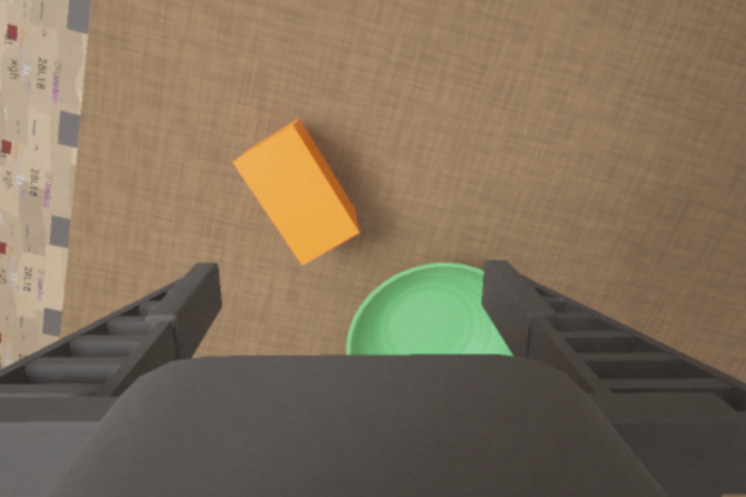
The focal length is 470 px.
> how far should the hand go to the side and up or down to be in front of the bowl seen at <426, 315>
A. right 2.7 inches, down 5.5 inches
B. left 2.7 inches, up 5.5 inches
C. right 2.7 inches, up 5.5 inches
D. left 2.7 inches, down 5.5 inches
A
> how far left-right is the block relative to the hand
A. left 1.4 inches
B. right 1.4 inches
A
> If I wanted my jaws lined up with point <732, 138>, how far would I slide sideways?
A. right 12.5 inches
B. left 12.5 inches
A
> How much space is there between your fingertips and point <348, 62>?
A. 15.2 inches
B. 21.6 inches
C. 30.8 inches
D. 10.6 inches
D
